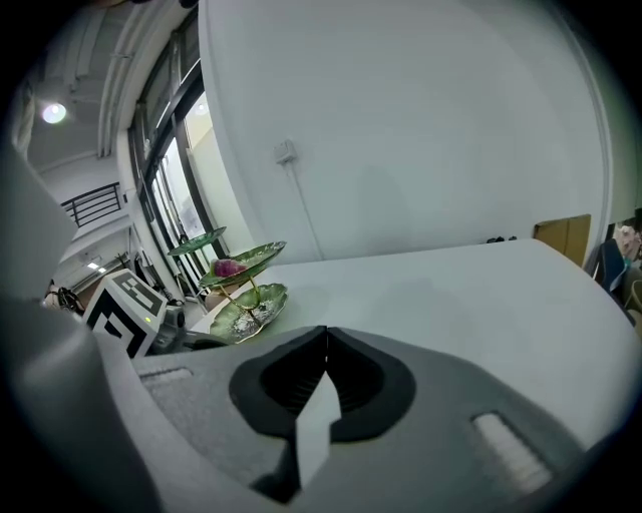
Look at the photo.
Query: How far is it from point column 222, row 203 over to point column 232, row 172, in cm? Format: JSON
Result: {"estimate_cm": 75.5}
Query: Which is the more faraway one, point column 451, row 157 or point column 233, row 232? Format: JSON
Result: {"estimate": "point column 233, row 232"}
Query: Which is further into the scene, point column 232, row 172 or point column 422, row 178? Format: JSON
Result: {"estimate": "point column 232, row 172"}
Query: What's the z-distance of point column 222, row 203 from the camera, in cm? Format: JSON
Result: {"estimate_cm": 125.1}
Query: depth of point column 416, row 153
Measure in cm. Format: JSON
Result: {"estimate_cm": 42.8}
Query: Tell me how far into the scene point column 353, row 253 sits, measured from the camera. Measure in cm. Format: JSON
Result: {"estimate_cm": 67.9}
